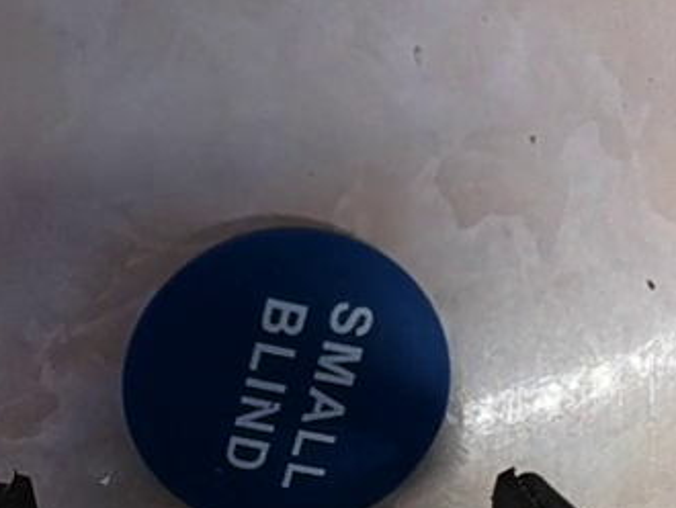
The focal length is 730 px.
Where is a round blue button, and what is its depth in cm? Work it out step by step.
Location: (289, 373)
Endpoints: (123, 378), (449, 378)
Apparent span = 449 - 123 = 326 px
Physical span ≈ 4.9 cm
Distance from the camera = focal length × physical span / apparent span = 730 × 4.9 / 326 = 11.0 cm
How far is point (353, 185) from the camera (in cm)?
10.5
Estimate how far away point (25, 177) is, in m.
0.103
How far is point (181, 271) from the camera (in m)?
0.102
